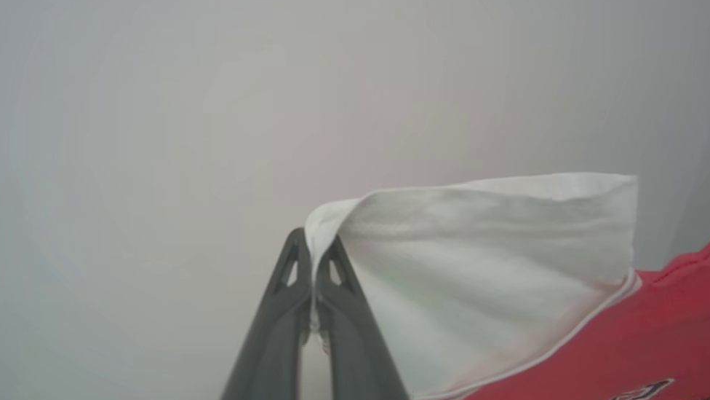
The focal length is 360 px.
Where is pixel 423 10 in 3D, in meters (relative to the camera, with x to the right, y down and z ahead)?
(0.067, -0.185, 0.344)

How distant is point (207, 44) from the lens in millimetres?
297

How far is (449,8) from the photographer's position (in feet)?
1.151

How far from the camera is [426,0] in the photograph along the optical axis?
1.121 ft

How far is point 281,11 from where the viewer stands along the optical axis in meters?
0.307

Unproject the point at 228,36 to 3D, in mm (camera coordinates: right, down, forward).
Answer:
(-113, -147, 301)

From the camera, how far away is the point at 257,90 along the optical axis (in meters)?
0.324

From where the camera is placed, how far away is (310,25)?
31.8 centimetres

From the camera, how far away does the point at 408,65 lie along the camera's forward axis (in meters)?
0.359

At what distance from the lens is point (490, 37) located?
1.224 feet

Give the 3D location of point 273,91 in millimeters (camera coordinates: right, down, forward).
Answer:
(-77, -104, 329)

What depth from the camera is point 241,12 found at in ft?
0.978
